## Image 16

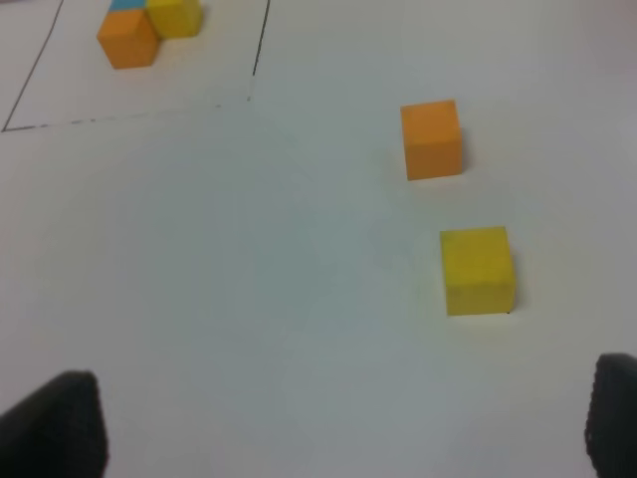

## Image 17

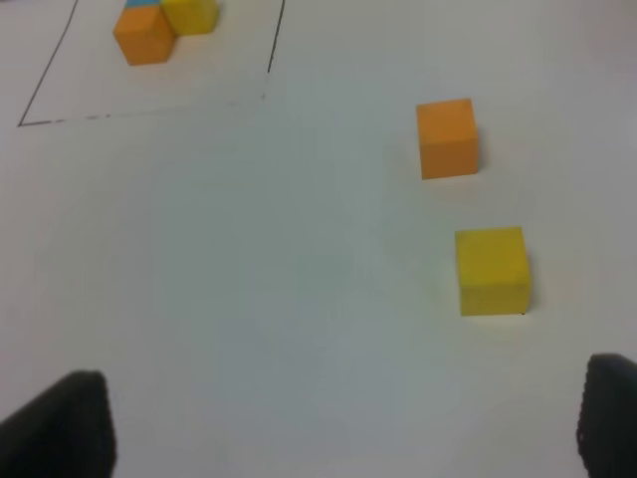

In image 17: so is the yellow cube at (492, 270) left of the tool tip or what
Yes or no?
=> no
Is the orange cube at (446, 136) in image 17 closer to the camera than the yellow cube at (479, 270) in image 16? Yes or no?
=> no
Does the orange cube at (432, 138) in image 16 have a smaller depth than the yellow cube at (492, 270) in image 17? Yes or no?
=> no
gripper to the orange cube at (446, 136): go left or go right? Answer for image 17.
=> right
